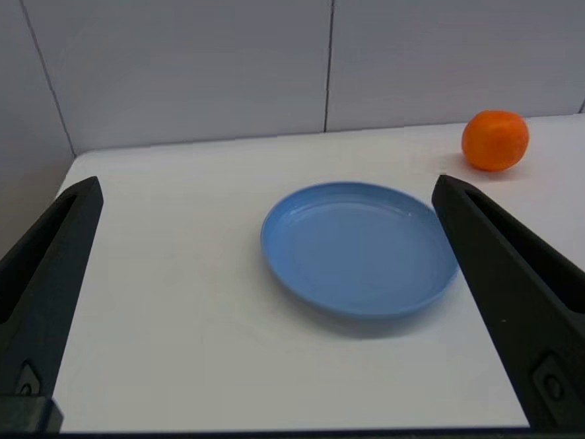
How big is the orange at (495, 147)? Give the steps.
Physical size ≈ 7.6 cm
Opposite edges: (495, 110), (495, 171)
Size in pixels = 171 - 110 = 61 px
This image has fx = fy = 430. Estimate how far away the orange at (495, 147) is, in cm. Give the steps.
Distance from the camera = focal length * physical size / size in pixels = 430 * 7.6 / 61 = 53.6 cm
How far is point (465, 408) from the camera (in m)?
0.32
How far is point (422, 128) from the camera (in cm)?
66.2
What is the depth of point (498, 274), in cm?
9.1
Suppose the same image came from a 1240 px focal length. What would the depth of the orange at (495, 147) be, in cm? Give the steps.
Distance from the camera = focal length * physical size / size in pixels = 1240 * 7.6 / 61 = 154.5 cm
